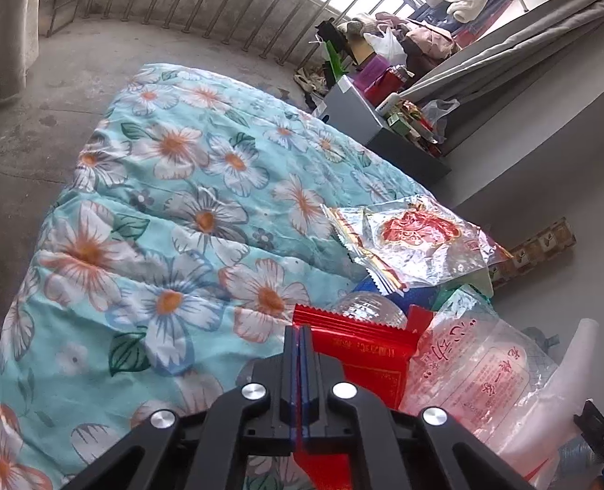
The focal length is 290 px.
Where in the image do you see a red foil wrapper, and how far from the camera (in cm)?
(358,354), 12.6 cm

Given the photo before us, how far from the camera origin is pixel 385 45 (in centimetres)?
110.5

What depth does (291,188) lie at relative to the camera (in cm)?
26.1

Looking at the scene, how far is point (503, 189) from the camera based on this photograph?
1201 mm

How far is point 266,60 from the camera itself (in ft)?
5.697

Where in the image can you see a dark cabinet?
(386, 134)

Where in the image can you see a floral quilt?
[180, 214]

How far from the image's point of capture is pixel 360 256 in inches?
8.32

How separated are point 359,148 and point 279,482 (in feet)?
1.340

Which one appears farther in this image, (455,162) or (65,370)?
(455,162)

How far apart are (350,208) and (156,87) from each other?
243mm

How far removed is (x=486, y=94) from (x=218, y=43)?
1657 millimetres

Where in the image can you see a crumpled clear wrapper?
[414, 242]

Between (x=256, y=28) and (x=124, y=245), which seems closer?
(x=124, y=245)

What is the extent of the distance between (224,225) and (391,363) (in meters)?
0.141

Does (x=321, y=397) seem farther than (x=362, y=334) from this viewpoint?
No

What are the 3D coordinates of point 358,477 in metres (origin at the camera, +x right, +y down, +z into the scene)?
(0.014, 0.053, 0.049)

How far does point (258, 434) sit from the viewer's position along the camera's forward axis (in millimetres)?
62

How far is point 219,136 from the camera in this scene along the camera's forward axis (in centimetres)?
24.6

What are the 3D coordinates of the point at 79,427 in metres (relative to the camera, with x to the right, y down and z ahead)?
(-0.104, 0.083, 0.083)

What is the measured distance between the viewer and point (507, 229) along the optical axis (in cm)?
151.0
